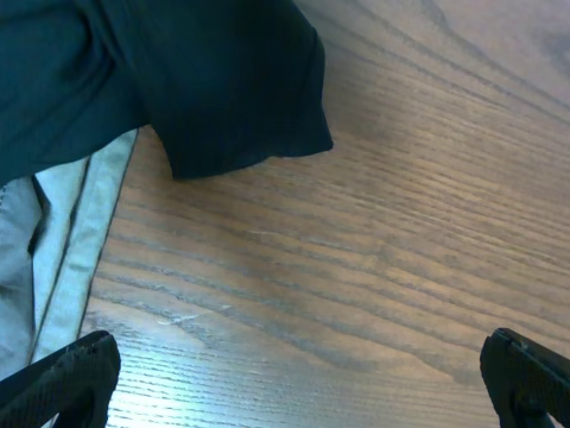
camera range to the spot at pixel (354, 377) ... 23.3 centimetres
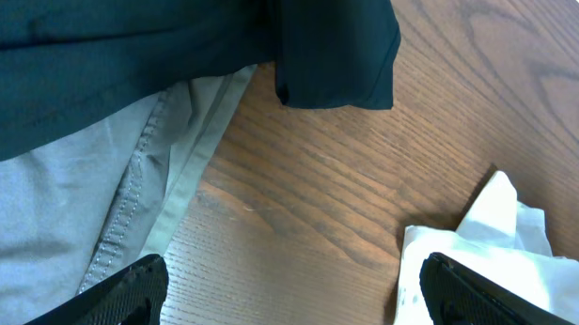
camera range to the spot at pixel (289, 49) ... 19.8 centimetres
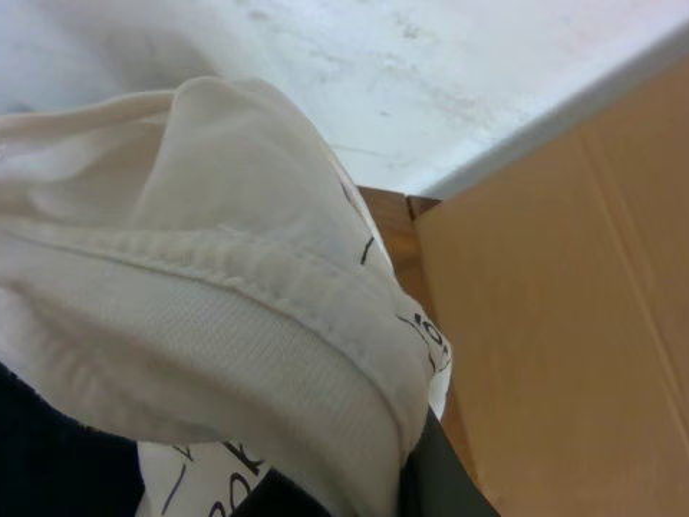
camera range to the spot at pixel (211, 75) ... 26.1 centimetres
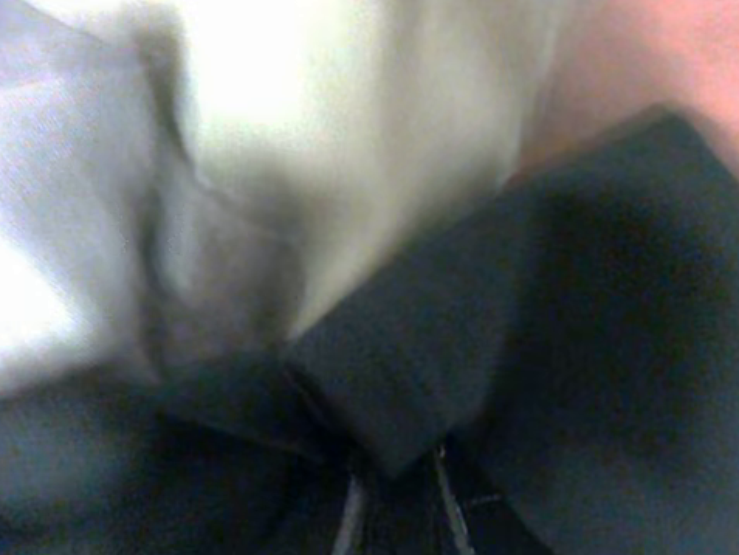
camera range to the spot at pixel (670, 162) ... 11.5 centimetres
